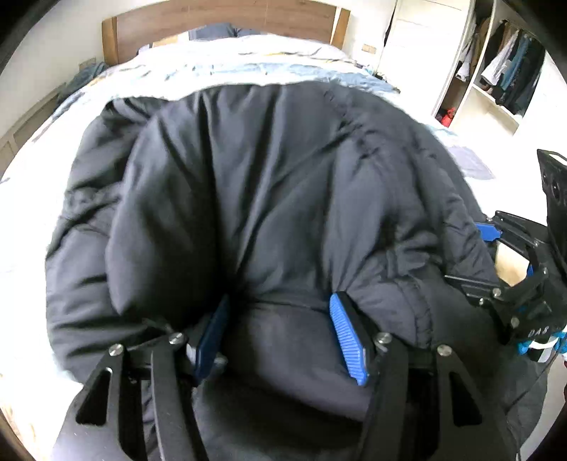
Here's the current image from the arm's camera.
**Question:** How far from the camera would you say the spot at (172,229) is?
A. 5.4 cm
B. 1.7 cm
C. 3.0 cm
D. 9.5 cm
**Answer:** D. 9.5 cm

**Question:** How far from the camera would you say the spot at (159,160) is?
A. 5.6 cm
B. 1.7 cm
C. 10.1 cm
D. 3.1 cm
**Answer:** C. 10.1 cm

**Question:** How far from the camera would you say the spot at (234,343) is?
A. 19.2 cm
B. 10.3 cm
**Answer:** B. 10.3 cm

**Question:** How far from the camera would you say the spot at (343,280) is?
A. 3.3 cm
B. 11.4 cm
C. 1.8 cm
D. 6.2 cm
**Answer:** B. 11.4 cm

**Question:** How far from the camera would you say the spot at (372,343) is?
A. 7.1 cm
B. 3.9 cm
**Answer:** A. 7.1 cm

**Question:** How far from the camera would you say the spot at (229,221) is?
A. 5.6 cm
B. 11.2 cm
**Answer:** B. 11.2 cm

